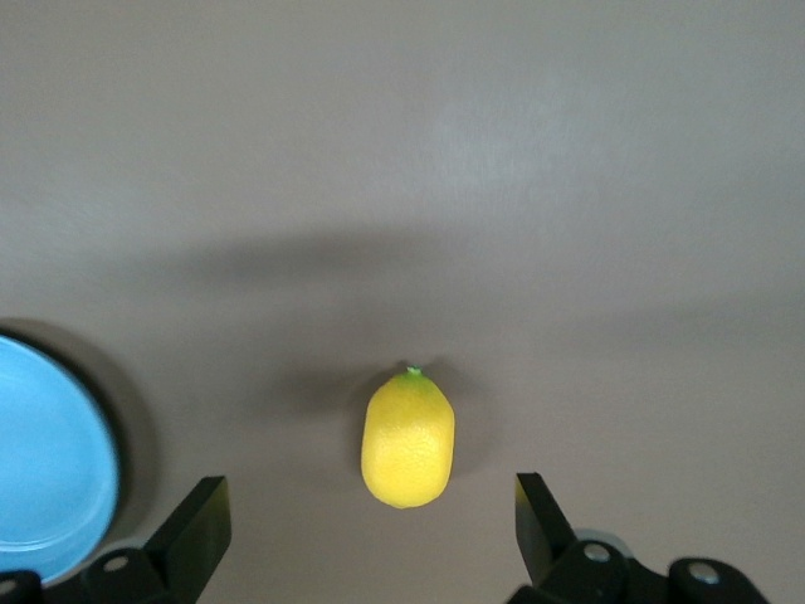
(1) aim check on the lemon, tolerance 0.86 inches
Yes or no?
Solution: No.
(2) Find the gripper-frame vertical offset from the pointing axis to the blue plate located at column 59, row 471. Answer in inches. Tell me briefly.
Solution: You'd move 3 inches down.
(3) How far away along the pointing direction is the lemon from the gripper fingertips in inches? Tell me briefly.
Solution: 5 inches along the approach axis.
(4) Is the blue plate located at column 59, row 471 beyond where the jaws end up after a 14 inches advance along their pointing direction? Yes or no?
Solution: No.
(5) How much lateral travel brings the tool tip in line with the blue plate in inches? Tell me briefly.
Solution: Best guess: 9 inches to the left.
